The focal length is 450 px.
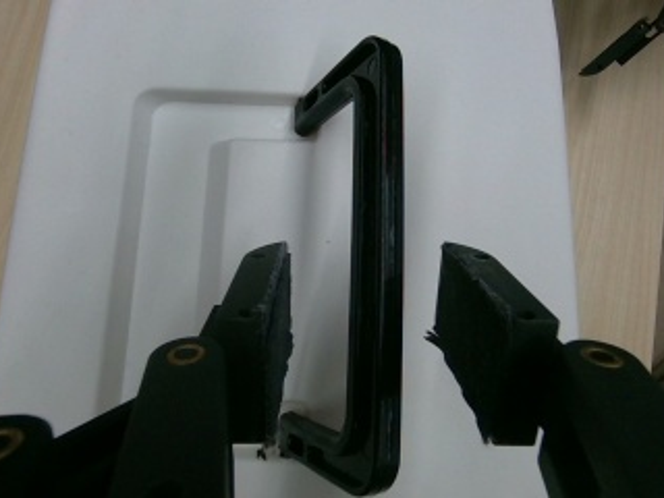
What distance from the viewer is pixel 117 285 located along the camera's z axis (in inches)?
5.64

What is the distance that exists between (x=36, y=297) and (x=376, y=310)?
0.375 feet

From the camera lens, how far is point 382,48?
0.095m

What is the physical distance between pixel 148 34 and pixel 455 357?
0.150 m

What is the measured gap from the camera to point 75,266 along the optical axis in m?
0.142

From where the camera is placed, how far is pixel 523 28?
16.6 cm

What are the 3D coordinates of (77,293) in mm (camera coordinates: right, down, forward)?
(-80, 14, 140)

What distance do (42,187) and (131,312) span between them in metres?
0.051

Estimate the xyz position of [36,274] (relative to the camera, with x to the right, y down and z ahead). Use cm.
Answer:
(-9.4, 0.8, 14.0)

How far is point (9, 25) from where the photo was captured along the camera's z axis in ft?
0.984

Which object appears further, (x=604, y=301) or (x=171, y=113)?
(x=604, y=301)

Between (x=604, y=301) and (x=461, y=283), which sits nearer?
(x=461, y=283)

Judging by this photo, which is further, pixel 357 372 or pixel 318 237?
pixel 318 237

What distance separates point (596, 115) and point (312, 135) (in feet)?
0.817

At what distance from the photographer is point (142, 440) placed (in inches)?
2.04

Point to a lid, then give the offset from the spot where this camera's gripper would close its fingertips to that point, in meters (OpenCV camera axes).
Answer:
(467, 102), offset (0.040, -0.059, 0.046)

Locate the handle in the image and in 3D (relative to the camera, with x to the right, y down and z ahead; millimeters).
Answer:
(376, 208), at (9, -8, 89)

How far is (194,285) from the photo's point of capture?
0.144 m

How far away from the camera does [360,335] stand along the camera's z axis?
0.086 m
